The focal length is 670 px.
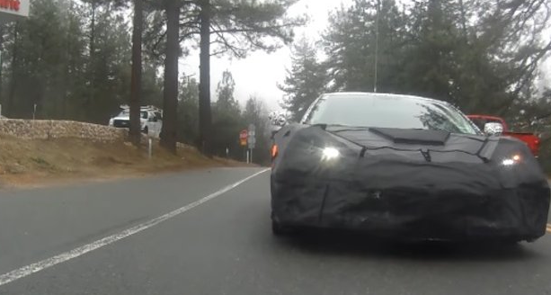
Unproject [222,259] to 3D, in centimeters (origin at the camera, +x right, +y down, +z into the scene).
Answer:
(-40, 86, 519)

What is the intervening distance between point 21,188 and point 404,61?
33239 millimetres

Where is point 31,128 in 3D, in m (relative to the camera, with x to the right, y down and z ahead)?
(-7.81, -0.61, 22.29)

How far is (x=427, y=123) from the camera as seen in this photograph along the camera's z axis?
6.32 metres

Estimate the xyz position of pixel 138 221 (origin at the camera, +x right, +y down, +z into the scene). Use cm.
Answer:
(-146, 80, 735)

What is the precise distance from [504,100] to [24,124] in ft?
58.5

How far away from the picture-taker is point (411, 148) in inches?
205

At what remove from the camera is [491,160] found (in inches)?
200

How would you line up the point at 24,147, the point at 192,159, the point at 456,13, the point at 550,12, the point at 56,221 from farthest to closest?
1. the point at 456,13
2. the point at 192,159
3. the point at 550,12
4. the point at 24,147
5. the point at 56,221

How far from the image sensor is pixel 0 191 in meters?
11.8

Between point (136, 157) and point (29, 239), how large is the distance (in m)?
20.2

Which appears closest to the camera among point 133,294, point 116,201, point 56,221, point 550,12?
point 133,294

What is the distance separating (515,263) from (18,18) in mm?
27664

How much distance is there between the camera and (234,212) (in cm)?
814

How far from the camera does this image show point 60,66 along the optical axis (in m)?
45.6

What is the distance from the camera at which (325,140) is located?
212 inches

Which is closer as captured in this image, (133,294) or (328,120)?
(133,294)

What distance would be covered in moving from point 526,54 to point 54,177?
16998mm

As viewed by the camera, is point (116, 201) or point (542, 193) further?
point (116, 201)

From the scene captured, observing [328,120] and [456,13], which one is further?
[456,13]

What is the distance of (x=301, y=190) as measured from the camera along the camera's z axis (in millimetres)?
5158

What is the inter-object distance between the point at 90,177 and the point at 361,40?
35917mm

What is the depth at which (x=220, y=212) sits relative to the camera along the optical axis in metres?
8.16
